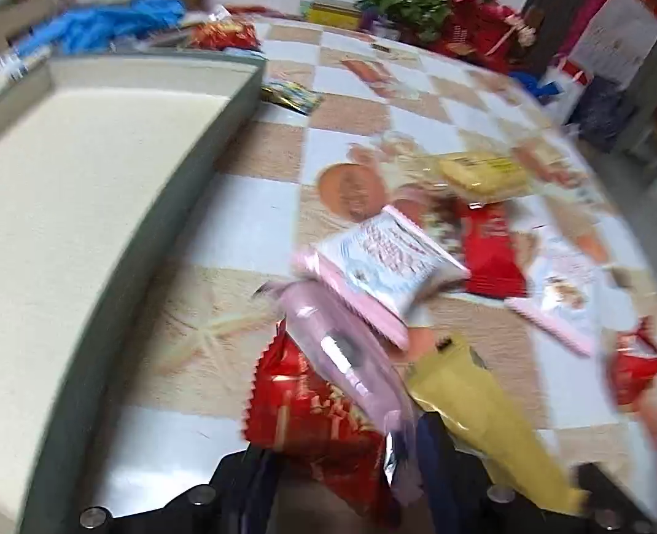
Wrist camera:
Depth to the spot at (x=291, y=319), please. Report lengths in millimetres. About 132 millimetres.
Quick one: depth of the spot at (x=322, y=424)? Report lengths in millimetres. About 104 millimetres.
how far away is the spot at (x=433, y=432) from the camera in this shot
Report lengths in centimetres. About 9.4 centimetres.
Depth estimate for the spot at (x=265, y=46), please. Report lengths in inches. About 13.6 inches.
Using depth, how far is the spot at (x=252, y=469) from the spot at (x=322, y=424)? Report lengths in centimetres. About 2.7 centimetres.
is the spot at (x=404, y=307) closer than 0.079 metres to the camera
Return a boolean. False
